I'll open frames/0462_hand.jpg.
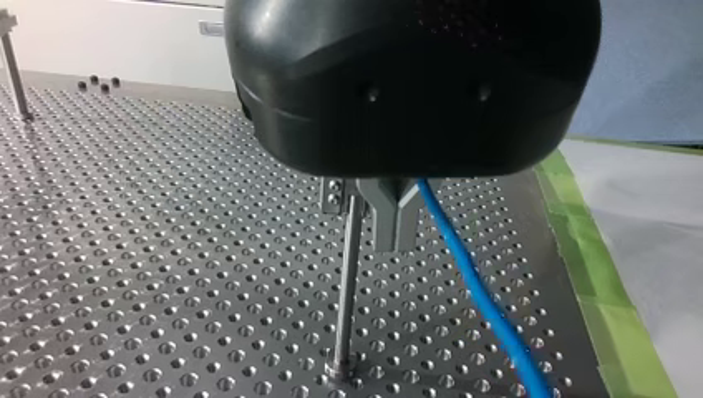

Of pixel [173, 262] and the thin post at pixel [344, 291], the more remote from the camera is pixel [173, 262].
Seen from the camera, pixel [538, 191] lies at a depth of 504 mm.
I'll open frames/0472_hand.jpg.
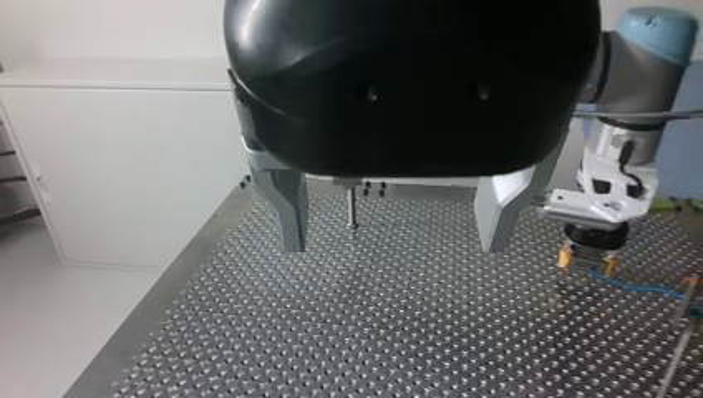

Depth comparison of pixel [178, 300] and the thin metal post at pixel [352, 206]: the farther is the thin metal post at pixel [352, 206].
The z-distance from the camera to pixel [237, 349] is 607 mm.
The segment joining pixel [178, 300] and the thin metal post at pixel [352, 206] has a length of 297 mm.
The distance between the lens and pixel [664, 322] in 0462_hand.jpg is 351 mm.
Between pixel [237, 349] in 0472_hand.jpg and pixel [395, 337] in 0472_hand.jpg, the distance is 191 mm.
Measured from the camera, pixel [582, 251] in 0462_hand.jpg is 416 mm away.
